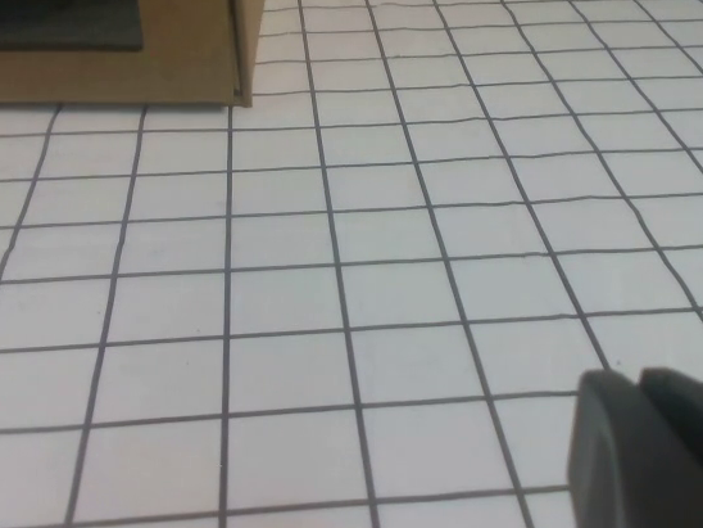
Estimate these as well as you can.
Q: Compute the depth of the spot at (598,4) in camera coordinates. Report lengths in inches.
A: 23.3
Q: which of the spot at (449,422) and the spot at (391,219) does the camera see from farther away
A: spot at (391,219)
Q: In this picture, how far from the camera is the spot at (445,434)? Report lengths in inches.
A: 11.0
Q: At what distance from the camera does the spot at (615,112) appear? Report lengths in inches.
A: 18.4
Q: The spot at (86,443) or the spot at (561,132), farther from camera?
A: spot at (561,132)
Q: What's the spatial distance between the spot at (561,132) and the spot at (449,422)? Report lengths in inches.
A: 8.9
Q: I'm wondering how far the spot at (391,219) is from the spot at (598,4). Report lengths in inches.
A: 12.6
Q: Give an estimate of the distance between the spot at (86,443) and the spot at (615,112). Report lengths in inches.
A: 13.8
